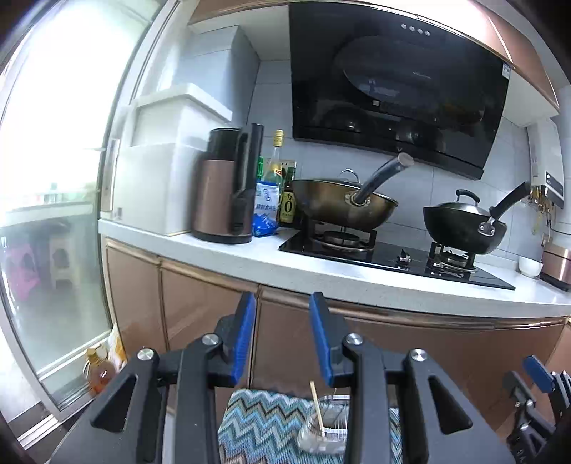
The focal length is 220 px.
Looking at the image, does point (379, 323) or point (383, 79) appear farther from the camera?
point (383, 79)

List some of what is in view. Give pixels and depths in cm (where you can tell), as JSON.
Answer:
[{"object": "bronze wok", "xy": [343, 207], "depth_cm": 53.0}, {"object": "wooden chopstick", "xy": [316, 403]}, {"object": "clear glass jar", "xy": [327, 423]}, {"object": "brown kettle", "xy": [221, 203], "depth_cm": 45.6}, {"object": "black wok", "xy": [464, 225], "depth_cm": 44.7}, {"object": "zigzag-patterned cloth", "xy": [264, 424], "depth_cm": 34.7}]

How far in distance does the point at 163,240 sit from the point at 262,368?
1.218ft

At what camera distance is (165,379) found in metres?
0.064

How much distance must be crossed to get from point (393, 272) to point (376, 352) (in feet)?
1.332

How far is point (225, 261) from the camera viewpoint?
41.5 cm

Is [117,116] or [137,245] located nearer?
[137,245]

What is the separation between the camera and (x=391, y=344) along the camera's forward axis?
36.8 cm

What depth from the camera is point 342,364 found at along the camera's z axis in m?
0.071

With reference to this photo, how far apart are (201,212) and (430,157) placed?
35.25 inches

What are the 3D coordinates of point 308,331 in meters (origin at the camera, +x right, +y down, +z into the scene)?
(0.051, 0.179, 0.404)

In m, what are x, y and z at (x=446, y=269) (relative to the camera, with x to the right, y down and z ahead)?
(0.462, 0.083, 0.490)

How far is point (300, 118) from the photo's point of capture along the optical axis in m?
0.783

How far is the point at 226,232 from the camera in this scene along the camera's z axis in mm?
465

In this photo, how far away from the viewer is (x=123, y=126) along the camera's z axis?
45.6 centimetres

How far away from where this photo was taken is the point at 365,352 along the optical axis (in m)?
0.070

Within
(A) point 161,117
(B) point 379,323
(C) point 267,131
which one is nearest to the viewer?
(B) point 379,323

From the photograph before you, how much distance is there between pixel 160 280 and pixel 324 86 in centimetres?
82.3
